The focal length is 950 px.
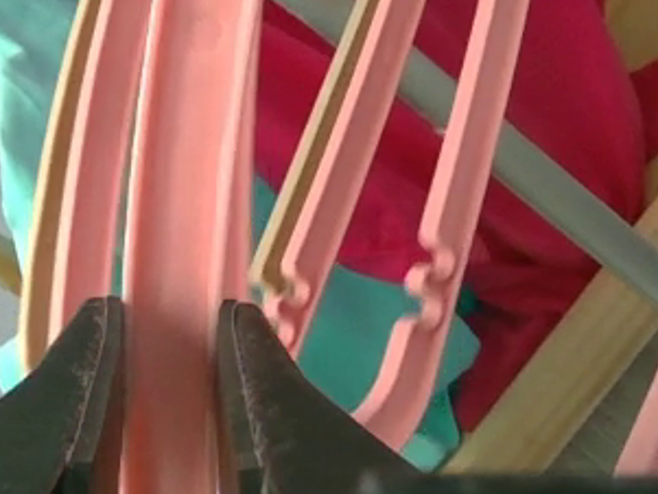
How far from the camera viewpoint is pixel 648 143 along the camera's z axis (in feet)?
2.25

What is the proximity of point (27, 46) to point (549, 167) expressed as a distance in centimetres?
24.5

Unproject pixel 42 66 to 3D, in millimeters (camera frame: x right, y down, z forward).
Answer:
(-123, -77, 391)

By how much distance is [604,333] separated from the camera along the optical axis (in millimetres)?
609

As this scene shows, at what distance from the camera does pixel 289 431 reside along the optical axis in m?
0.09

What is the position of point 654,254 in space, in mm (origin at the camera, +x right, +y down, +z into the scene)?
(158, 3, 496)

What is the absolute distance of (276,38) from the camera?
0.44 metres

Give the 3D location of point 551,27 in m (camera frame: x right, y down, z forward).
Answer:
(0.138, -0.139, 0.618)

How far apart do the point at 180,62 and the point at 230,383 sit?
0.05 meters

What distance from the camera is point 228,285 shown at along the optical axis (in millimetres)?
139

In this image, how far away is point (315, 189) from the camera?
228 mm

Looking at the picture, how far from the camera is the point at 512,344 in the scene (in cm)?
62.3

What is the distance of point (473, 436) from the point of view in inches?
23.93

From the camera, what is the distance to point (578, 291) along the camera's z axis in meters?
0.61

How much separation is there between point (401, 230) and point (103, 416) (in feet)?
1.19
